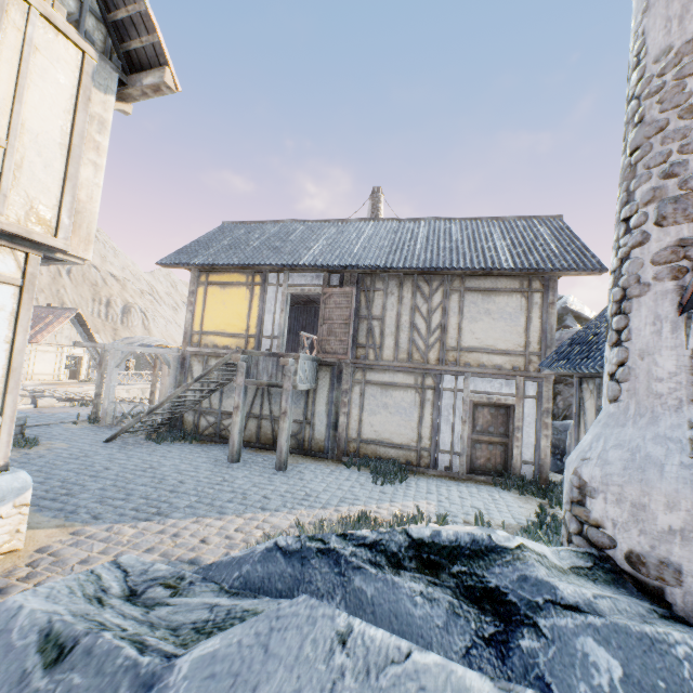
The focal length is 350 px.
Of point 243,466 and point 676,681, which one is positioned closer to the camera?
point 676,681

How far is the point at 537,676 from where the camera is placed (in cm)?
175

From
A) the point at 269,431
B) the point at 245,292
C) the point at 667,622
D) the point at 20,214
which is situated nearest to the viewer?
the point at 667,622

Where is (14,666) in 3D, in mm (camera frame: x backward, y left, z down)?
(-1282, 1228, 1184)

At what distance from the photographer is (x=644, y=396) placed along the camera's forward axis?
96.0 inches

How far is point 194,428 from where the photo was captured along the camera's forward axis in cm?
1170

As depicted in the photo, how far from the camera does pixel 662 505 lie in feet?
6.89

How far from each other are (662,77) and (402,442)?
8.98 meters

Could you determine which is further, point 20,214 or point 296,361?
point 296,361

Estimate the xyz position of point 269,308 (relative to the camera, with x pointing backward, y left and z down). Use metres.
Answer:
(-11.55, 2.58, -1.28)

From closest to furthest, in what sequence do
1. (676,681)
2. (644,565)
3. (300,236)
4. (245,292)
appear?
(676,681) < (644,565) < (245,292) < (300,236)

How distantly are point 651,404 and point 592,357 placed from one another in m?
3.11

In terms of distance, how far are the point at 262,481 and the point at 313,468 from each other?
1780 millimetres

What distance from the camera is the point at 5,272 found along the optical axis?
174 inches

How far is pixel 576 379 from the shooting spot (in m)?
6.48

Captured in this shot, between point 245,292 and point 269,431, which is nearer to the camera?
point 269,431

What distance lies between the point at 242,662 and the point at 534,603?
1614 millimetres

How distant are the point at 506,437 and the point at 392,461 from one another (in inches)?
127

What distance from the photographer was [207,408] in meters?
11.6

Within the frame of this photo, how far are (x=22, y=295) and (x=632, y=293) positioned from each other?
22.1 ft

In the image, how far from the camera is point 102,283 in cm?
7838

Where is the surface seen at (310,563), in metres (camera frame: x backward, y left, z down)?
(-2.19, 0.23, 1.37)

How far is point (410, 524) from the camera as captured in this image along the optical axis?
5.69 m
